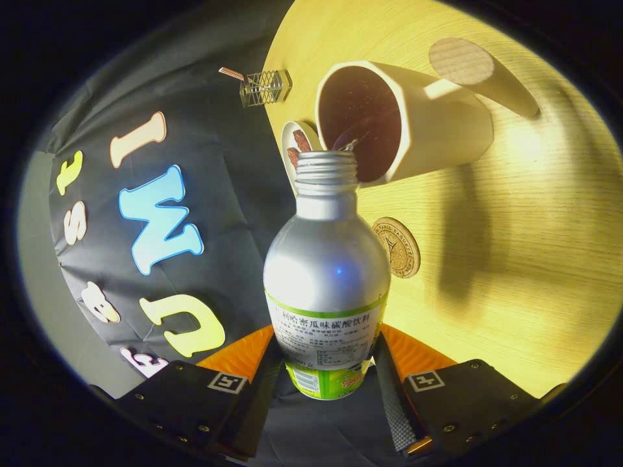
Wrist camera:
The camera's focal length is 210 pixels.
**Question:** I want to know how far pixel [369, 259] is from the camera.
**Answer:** 3.4 inches

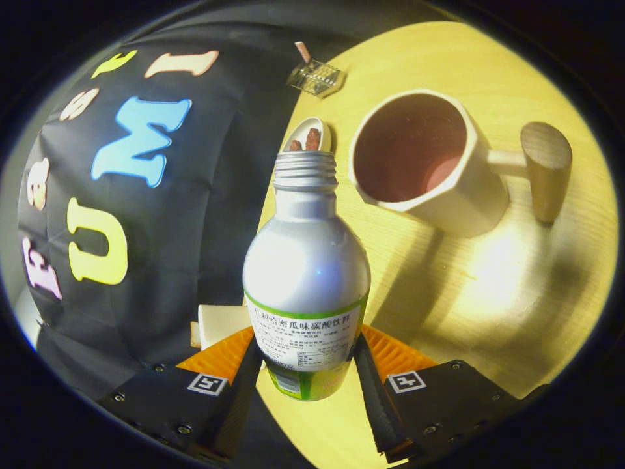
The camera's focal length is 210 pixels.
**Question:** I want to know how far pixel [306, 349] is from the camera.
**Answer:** 3.6 inches

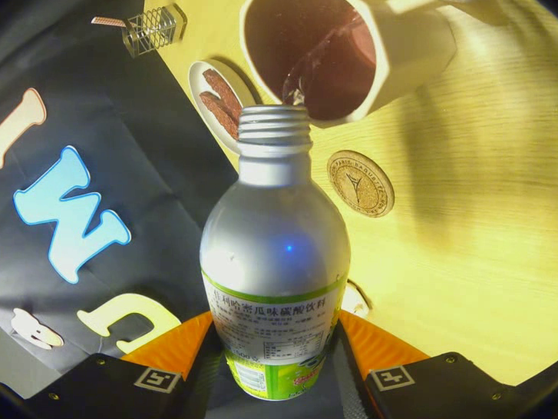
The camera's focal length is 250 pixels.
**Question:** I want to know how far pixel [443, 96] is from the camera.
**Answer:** 5.9 inches

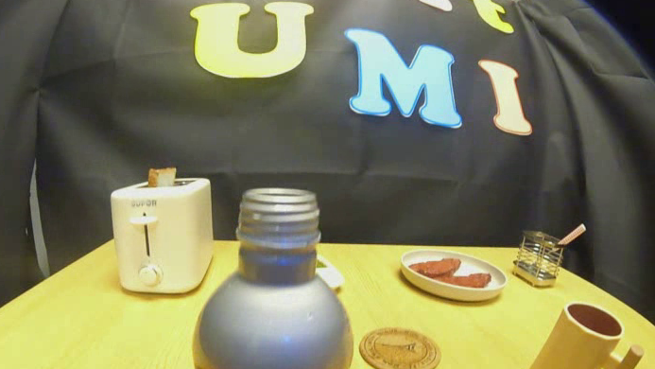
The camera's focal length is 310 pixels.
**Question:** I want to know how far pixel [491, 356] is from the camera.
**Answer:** 10.2 inches

